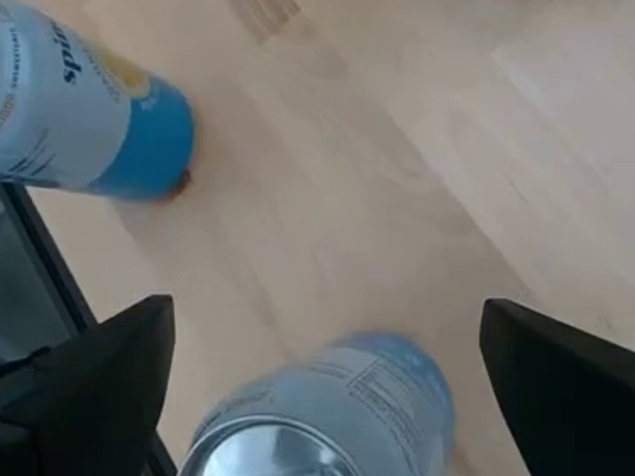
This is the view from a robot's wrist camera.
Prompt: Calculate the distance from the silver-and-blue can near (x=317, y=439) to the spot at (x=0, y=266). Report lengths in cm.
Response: 146

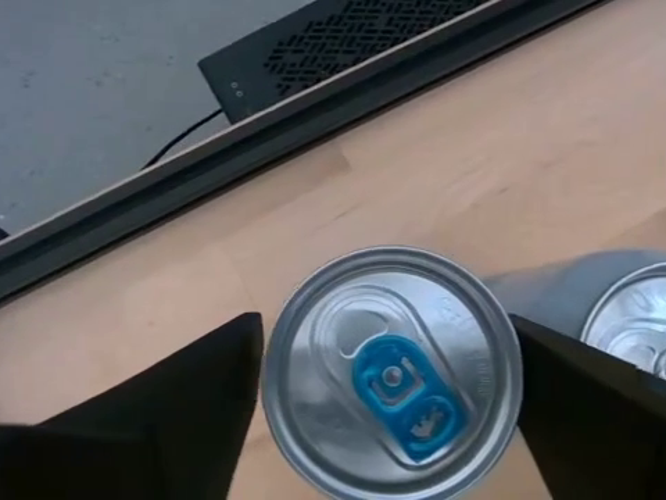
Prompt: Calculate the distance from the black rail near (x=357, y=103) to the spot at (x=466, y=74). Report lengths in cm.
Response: 6

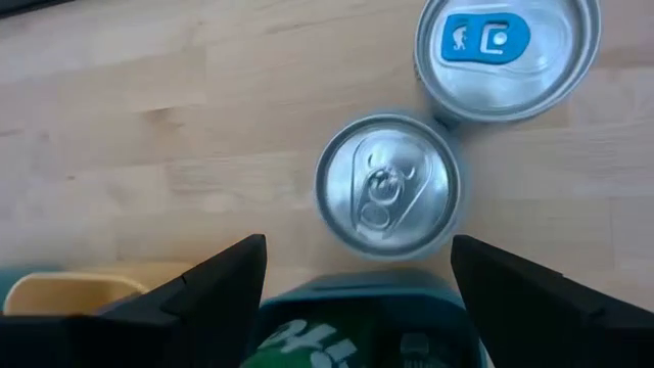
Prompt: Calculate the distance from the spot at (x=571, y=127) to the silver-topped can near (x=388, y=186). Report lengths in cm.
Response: 17

